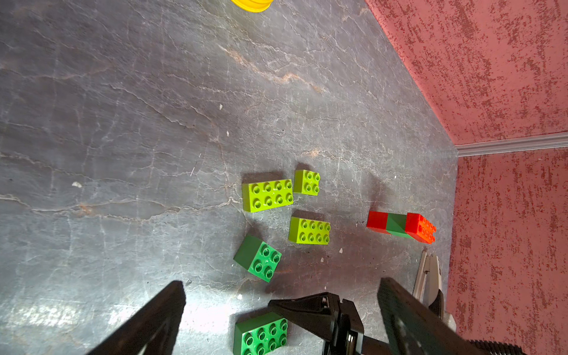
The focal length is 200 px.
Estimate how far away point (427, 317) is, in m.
0.069
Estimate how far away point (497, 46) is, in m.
0.444
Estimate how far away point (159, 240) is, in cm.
19.2
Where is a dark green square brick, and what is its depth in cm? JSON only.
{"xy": [258, 258], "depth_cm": 21.1}
